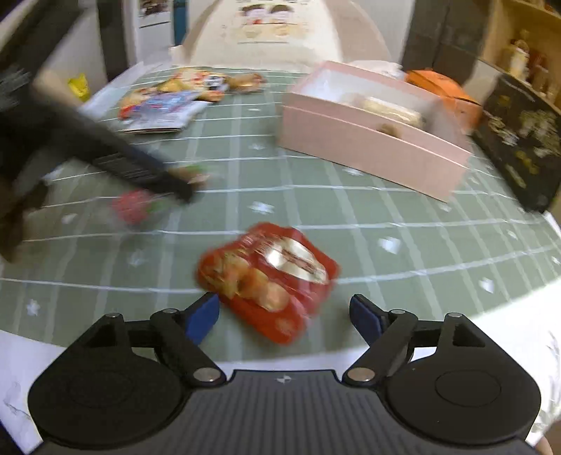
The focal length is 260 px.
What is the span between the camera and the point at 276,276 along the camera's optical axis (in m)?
0.130

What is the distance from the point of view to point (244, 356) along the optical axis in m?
0.141

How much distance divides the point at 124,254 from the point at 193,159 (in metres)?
0.129

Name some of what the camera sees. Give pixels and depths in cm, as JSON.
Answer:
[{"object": "red crinkled snack packet", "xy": [270, 280], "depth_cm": 12.9}]

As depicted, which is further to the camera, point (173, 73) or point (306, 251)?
point (173, 73)

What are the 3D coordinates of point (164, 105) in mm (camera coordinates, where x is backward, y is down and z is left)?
(-282, -169, 155)

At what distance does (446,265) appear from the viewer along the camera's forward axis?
194mm

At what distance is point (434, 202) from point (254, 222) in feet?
0.623

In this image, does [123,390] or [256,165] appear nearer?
[123,390]

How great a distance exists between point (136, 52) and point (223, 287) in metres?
4.374

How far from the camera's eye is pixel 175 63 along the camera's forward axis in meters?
0.546

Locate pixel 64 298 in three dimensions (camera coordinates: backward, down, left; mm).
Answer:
(-143, 48, 168)

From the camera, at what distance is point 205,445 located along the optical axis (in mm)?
34

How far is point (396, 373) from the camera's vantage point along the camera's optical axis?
0.054 metres

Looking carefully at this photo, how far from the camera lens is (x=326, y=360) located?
0.142m

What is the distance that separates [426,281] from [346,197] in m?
0.104

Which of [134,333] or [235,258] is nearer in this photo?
[134,333]

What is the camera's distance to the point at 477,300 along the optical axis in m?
0.172
